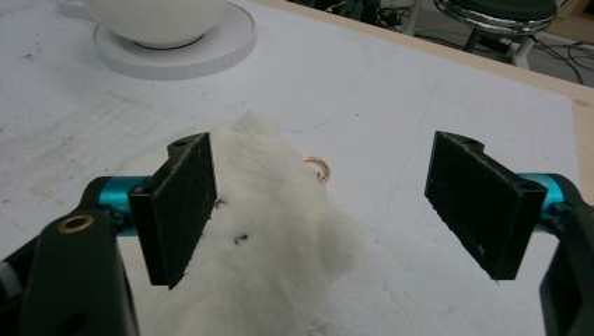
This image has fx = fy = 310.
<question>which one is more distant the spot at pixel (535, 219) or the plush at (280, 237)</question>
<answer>the plush at (280, 237)</answer>
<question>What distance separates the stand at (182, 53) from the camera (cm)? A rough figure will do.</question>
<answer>29 centimeters</answer>
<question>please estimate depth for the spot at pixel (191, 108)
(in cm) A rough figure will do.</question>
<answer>26 centimeters</answer>
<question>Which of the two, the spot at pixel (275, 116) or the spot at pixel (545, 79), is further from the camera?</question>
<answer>the spot at pixel (545, 79)</answer>
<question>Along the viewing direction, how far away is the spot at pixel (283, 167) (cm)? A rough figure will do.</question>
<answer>22 centimeters</answer>
